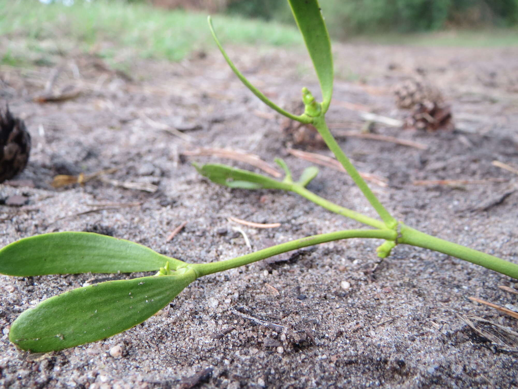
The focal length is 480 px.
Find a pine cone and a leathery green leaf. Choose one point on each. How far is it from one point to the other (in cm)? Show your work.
Pine cone: pixel (423, 105), depth: about 27.1 cm
Leathery green leaf: pixel (94, 311), depth: about 12.8 cm
Difference in the image plane: about 15.9 cm
Depth difference = 27.1 - 12.8 = 14.3 cm
Straight-line distance = sqrt(difference in the image plane^2 + depth difference^2) = sqrt(15.9^2 + 14.3^2) = 21.4 cm
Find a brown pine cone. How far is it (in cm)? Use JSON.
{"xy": [416, 93], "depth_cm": 29.1}
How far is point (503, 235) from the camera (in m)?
0.177
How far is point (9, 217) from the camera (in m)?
0.167
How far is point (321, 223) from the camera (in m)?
0.185
